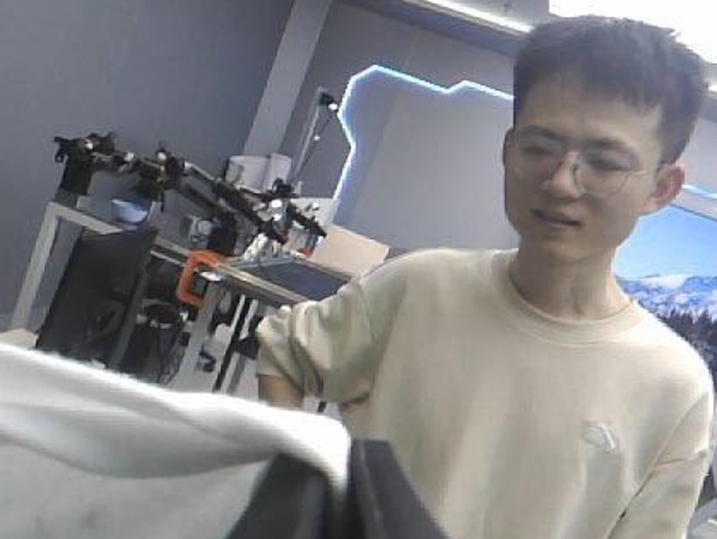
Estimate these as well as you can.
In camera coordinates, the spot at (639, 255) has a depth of 495.0 cm.
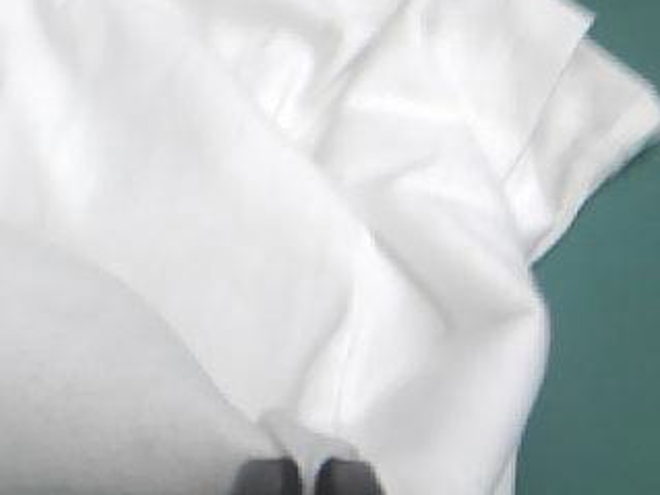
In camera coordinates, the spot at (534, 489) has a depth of 26.2 cm.
